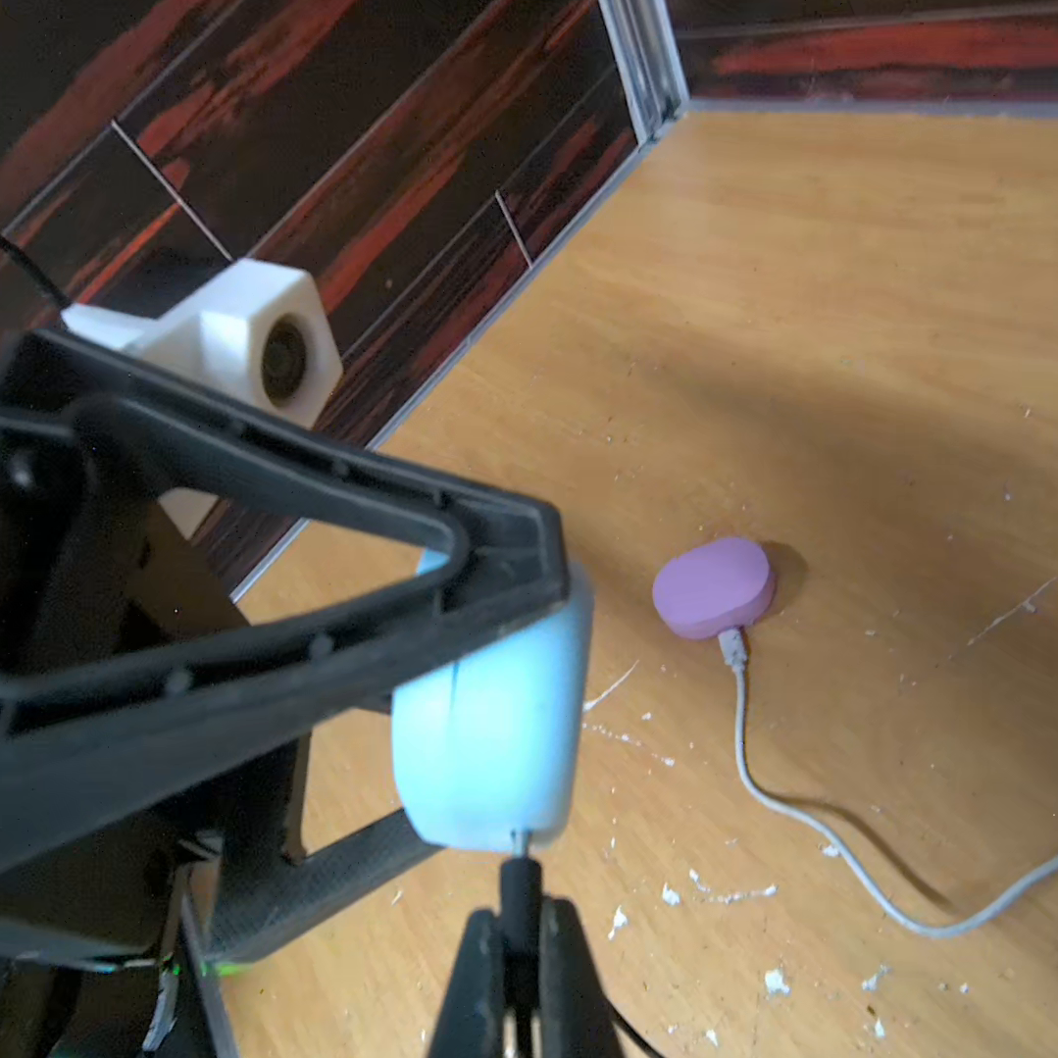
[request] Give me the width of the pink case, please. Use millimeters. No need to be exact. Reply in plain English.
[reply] 57 mm wide.
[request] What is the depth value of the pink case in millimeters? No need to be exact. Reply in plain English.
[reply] 329 mm.
